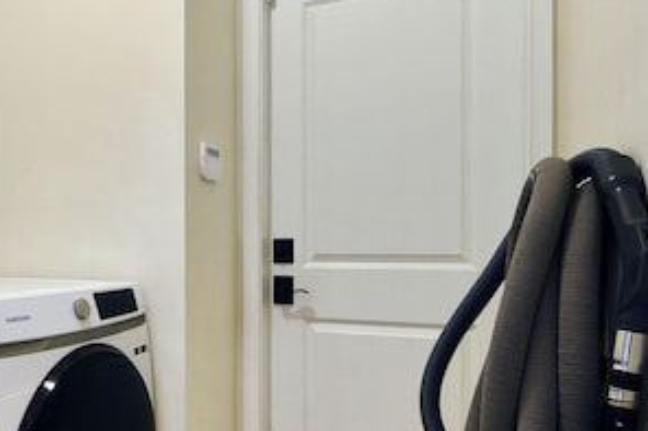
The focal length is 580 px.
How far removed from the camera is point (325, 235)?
194cm

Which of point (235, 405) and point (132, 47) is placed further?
point (235, 405)

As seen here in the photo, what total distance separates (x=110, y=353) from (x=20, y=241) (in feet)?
2.00

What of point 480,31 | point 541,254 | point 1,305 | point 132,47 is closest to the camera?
point 541,254

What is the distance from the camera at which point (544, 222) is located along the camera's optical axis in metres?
0.86

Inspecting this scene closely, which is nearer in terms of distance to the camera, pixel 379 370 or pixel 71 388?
pixel 71 388

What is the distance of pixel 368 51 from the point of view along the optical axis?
6.32 feet

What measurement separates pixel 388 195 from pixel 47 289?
3.57 feet

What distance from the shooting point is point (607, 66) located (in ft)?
3.95

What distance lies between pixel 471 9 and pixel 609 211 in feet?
3.88

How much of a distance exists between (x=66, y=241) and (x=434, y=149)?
1145mm

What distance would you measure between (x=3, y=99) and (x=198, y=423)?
119cm

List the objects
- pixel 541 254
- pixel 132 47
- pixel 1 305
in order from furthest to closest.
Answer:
pixel 132 47 → pixel 1 305 → pixel 541 254

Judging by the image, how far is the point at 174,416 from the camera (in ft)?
5.11

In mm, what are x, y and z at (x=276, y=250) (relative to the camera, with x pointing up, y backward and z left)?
(-117, -1966, 175)

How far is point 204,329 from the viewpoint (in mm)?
1681

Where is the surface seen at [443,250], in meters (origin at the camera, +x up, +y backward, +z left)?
(-0.10, -1.87, -0.32)

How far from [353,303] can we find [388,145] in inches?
19.9

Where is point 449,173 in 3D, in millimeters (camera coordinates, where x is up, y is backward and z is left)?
(125, -1873, -343)

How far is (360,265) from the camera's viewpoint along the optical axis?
1.92 m

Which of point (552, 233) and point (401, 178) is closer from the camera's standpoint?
point (552, 233)

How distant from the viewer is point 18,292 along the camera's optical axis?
117 centimetres

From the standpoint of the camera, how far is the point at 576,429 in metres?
0.79
